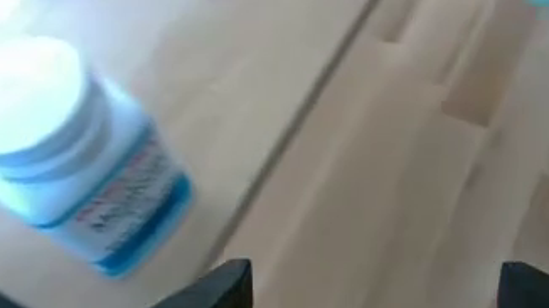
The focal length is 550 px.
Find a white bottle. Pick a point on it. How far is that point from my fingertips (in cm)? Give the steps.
Where the fingertips would meet: at (387, 288), depth: about 11.0 cm
White bottle: at (73, 164), depth: about 14.9 cm
Ahead = object depth - fingertip depth = 14.9 - 11.0 = 3.9 cm
Right of the fingertips: about -8.2 cm
Down from the fingertips: about -2.7 cm
Straight-line distance = sqrt(ahead^2 + right^2 + down^2) = sqrt(3.9^2 + (-8.2)^2 + (-2.7)^2) = 9.5 cm
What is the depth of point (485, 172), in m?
0.38
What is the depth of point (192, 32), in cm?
25.9
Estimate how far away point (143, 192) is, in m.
0.18
